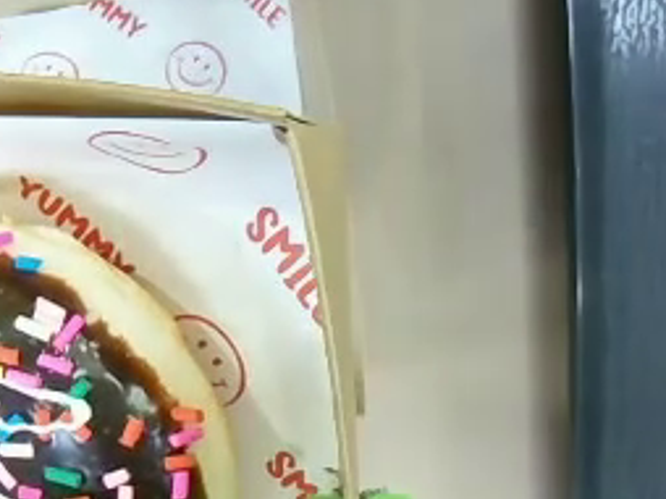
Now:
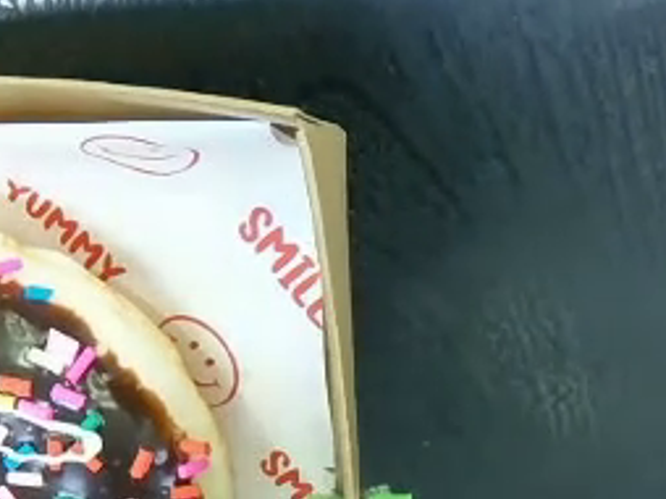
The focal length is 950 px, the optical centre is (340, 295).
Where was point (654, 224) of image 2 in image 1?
out of view
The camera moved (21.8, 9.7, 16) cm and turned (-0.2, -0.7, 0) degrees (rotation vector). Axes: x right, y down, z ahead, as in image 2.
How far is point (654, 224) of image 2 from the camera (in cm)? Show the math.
In image 1: out of view, so can't triangulate
Estimated depth ≈ 19.0 cm
